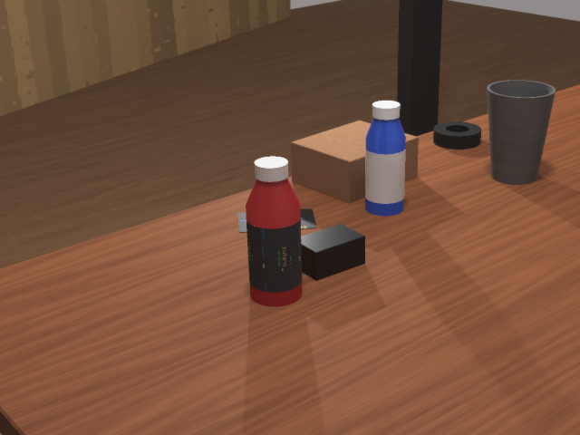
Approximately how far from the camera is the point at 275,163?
0.786m

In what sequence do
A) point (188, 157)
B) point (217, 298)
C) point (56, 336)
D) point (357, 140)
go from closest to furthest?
point (56, 336)
point (217, 298)
point (357, 140)
point (188, 157)

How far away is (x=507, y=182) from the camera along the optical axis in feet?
3.549

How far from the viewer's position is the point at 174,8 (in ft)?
17.095

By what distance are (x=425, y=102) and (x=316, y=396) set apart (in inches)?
86.96

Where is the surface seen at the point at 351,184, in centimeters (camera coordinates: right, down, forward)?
(7.1, -3.8, 103.1)

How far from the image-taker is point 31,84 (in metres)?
4.393

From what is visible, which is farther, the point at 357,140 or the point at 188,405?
the point at 357,140

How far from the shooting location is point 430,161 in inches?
45.73

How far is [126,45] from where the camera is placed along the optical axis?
4.922 metres

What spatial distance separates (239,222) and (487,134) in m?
0.441

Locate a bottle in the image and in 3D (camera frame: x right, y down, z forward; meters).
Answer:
(274, 236), at (-0.014, 0.017, 0.792)

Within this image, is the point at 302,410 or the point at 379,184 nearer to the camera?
the point at 302,410

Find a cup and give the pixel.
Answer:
(517, 129)

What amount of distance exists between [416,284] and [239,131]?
123.68 inches

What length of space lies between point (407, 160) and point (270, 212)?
352 mm

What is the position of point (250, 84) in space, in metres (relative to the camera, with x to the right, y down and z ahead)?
(-0.207, -0.697, 4.666)

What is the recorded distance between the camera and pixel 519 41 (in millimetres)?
5414

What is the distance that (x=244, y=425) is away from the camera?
0.659m
